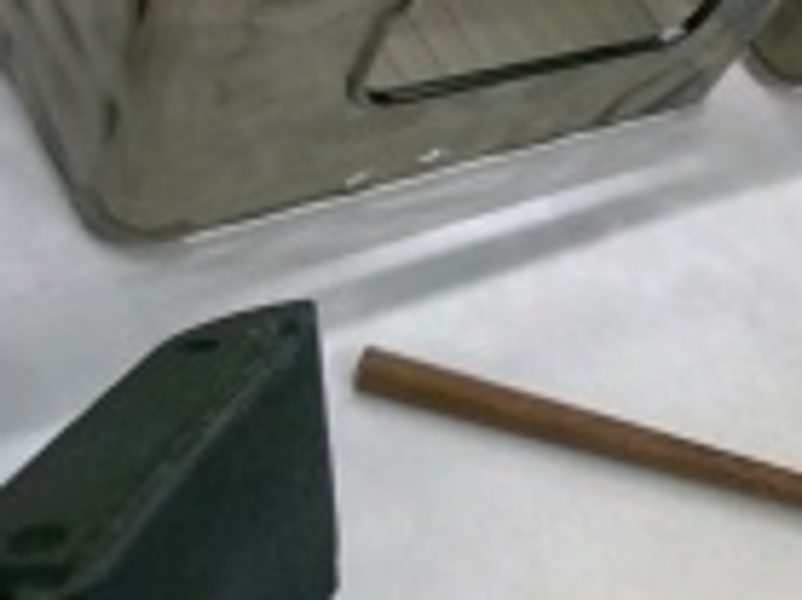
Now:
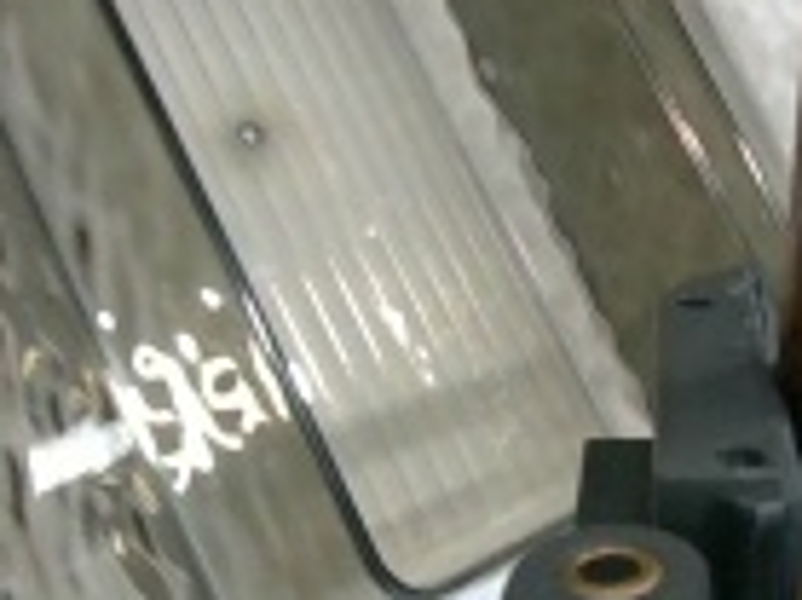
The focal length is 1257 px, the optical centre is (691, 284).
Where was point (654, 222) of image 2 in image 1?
out of view
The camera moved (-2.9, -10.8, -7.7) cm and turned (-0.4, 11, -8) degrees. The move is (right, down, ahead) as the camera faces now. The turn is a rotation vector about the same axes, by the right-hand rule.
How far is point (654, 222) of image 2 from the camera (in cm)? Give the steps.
Match in image 1: out of view, so can't triangulate
Depth ≈ 37.5 cm
